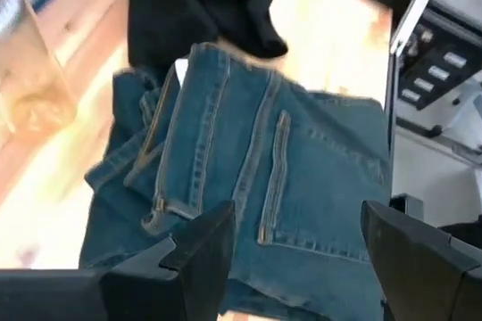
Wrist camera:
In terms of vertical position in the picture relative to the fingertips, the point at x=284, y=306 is further down.
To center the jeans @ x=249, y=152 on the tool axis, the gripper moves 3.1 centimetres left and 3.7 centimetres down.
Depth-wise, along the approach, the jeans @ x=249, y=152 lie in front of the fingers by 19.1 centimetres.
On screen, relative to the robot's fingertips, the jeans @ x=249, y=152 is higher.
